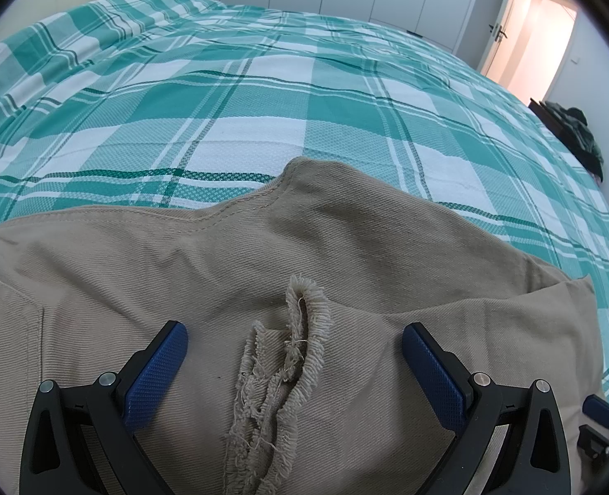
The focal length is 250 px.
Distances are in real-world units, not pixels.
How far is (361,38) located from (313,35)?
184mm

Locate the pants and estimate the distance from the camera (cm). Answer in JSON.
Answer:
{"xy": [198, 276], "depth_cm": 10.6}

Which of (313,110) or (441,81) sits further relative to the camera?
(441,81)

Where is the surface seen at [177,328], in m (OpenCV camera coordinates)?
(-0.049, 0.031, 0.086)

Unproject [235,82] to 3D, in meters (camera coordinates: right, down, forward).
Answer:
(-0.074, -0.182, 0.231)

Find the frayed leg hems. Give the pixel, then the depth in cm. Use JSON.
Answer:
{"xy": [289, 367], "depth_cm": 8.3}

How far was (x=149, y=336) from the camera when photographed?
0.280 ft

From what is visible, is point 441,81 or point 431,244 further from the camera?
point 441,81

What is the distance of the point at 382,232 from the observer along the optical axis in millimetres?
119

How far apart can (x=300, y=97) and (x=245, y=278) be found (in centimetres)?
20.6

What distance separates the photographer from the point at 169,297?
0.098m

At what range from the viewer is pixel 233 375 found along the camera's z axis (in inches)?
3.37

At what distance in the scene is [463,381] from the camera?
62 mm

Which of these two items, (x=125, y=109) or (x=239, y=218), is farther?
(x=125, y=109)

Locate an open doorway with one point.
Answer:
(540, 41)

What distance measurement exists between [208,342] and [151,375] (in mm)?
29

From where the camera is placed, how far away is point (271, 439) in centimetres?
7.1

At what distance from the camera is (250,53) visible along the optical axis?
0.296 meters

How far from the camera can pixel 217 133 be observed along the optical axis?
0.177 meters

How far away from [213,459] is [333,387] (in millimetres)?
54
